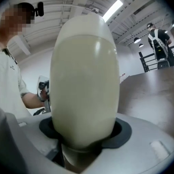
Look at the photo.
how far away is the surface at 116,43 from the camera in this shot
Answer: about 275 cm
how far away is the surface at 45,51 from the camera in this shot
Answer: about 120 cm
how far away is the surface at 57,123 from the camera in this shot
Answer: about 6 cm
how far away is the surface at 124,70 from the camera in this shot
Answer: about 268 cm
